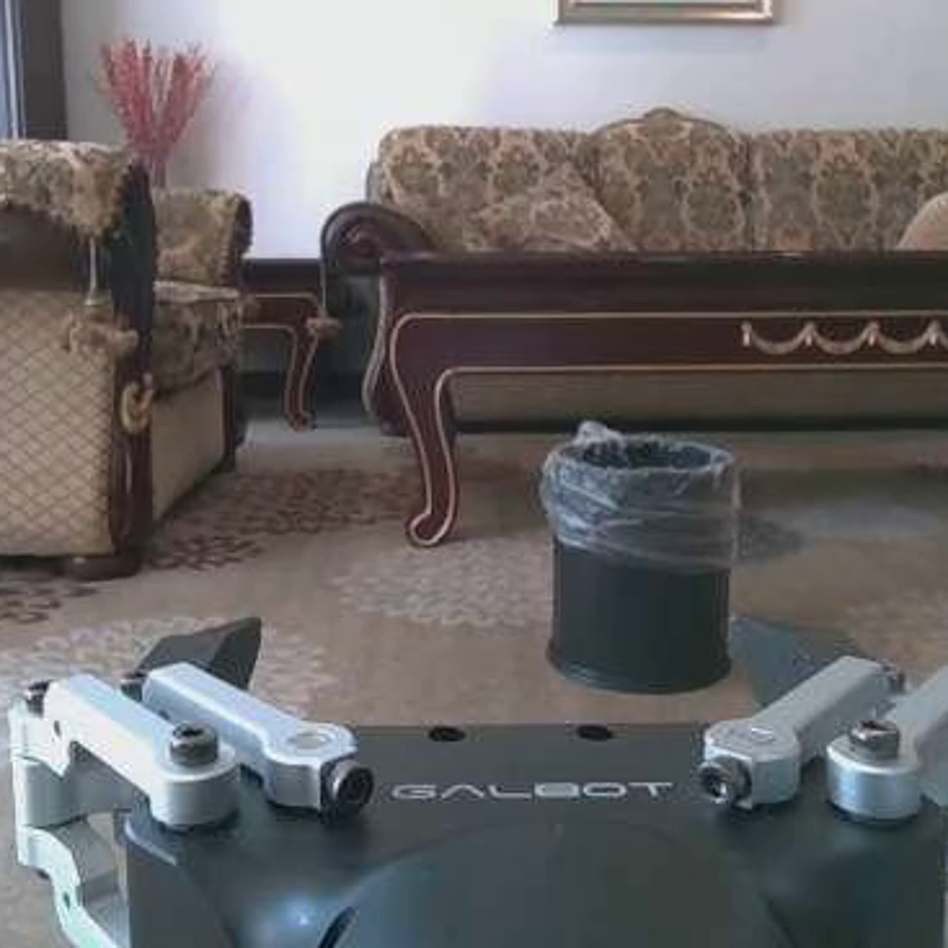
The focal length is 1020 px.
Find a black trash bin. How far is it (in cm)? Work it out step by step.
Pixel: (639, 507)
Endpoints: (556, 557), (732, 557)
Size in the image = 732 - 556 = 176 px
Actual size ≈ 20.3 cm
Depth = focal length × actual size / size in the image = 1020 × 20.3 / 176 = 117.6 cm
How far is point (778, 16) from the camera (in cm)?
367.4
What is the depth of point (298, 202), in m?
3.750
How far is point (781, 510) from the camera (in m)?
2.020
